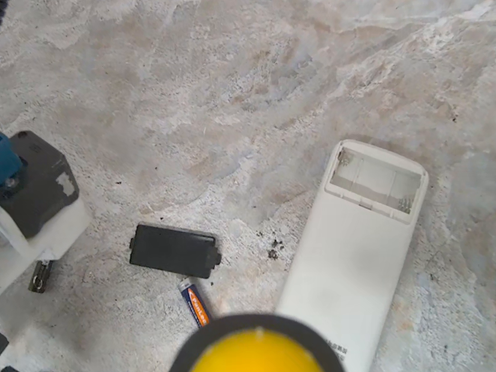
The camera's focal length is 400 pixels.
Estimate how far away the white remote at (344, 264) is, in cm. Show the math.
Physical size ~ 5.5 cm
Opposite edges: (296, 249), (398, 282)
Size in the image = sqrt((398 - 296)**2 + (282 - 249)**2) = 107 px
Distance = focal length * physical size / size in the image = 400 * 5.5 / 107 = 20.6 cm
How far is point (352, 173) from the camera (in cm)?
24.0
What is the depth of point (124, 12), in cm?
31.8
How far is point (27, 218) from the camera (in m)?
0.168
